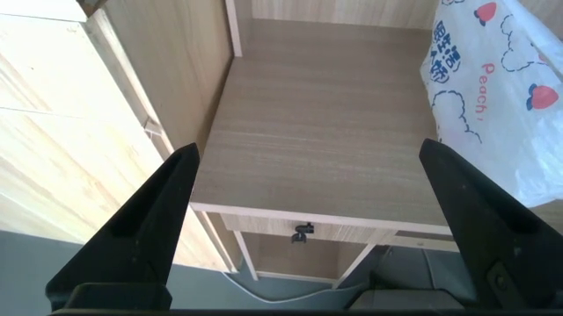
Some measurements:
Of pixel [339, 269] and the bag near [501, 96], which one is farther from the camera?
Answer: Pixel [339, 269] sits farther back.
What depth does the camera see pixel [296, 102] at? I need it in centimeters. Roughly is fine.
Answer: About 52 centimeters from the camera.
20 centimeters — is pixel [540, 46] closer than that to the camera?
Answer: No
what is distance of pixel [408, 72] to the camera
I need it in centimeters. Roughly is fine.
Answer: It's roughly 57 centimeters from the lens.
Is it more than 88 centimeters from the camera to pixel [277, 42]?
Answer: No
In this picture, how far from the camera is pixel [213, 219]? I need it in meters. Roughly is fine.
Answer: Pixel [213, 219] sits about 0.65 meters away.
